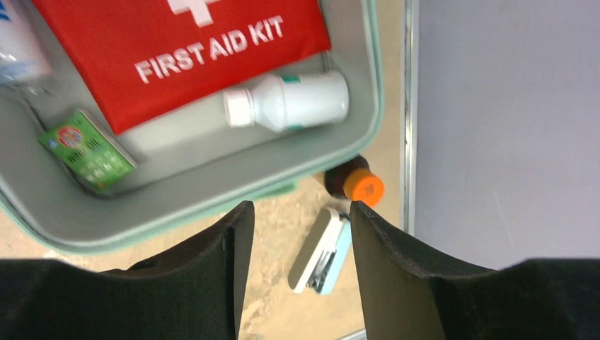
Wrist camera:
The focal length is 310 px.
> Length of the small white round container at (296,102) (longest side)?
10.0 cm.
> How broad is the small white round container at (296,102)?
4.2 cm.
> Does the small green packet stretch wider than 5 cm? Reply YES or NO.
NO.
> The small green packet is how far from the camera?
22.1 cm.
